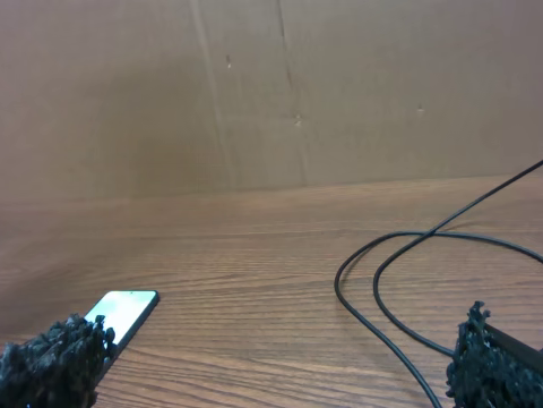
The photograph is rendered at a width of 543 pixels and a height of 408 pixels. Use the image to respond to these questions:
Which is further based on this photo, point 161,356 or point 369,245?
point 369,245

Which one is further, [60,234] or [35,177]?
[35,177]

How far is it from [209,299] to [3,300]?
0.31m

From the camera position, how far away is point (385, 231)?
1.559 feet

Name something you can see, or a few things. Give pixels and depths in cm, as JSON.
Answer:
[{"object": "brown cardboard wall", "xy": [285, 92], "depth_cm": 59.9}]

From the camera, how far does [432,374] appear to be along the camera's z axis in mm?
281

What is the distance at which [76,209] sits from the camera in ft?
2.56

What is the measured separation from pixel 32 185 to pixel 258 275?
0.69 meters

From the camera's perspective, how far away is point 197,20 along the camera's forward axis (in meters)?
0.59

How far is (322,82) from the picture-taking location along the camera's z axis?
1.887 feet

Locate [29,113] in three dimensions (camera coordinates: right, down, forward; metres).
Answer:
(-0.502, -0.187, 0.770)

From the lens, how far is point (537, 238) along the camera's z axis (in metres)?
0.40

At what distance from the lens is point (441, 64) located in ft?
1.70

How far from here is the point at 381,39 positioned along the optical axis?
525 millimetres

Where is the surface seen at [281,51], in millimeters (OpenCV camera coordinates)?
(15, -239, 574)

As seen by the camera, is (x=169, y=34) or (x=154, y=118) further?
(x=154, y=118)

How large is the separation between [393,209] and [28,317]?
496mm

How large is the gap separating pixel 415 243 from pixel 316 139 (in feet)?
0.85
